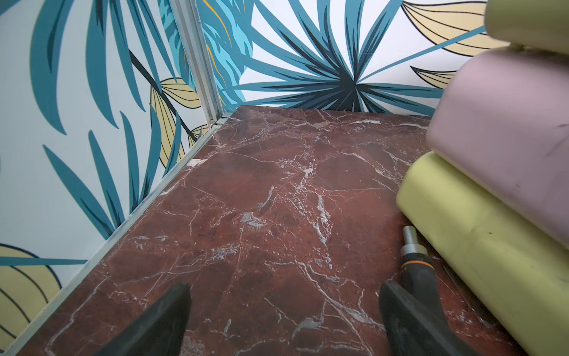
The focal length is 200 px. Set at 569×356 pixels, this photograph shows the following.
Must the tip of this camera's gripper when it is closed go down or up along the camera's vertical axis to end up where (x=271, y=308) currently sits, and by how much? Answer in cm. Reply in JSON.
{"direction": "down", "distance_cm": 5.5}

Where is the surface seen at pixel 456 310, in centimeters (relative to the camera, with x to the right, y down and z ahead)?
(14.1, 10.1, 16.2)

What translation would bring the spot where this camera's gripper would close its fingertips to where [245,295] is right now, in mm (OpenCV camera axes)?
(-35, 49, 84)

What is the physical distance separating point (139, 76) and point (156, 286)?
0.953 ft

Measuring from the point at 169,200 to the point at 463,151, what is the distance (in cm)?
30.9

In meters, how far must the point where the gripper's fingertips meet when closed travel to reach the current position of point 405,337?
0.052

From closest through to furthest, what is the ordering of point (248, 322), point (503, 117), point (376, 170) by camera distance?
point (503, 117) → point (248, 322) → point (376, 170)

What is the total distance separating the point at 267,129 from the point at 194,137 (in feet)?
0.604

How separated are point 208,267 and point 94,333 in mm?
96

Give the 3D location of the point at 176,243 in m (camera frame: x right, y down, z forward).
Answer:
(-0.119, 0.068, 0.221)

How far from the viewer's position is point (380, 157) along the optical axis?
0.307 m

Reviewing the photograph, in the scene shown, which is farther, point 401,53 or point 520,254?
point 401,53

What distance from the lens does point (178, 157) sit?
0.410 m

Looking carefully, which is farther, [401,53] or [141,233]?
[401,53]

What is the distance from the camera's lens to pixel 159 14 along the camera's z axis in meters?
0.334

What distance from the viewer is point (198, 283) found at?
18.9 centimetres

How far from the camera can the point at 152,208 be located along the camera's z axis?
25.7 cm

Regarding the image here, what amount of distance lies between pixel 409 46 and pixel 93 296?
525mm

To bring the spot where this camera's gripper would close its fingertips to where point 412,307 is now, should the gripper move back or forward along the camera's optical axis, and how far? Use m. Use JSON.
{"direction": "back", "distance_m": 0.021}

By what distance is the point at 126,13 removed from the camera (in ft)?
0.924

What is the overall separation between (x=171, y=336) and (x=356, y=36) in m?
0.429

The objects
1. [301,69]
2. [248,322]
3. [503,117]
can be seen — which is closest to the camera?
[503,117]

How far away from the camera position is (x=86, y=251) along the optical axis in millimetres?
259

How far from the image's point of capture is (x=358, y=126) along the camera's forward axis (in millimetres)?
375

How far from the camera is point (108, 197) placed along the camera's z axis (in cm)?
28.0

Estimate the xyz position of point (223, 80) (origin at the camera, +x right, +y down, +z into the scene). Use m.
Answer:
(-0.136, -0.202, 0.446)

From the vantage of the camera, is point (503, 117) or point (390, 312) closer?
point (390, 312)
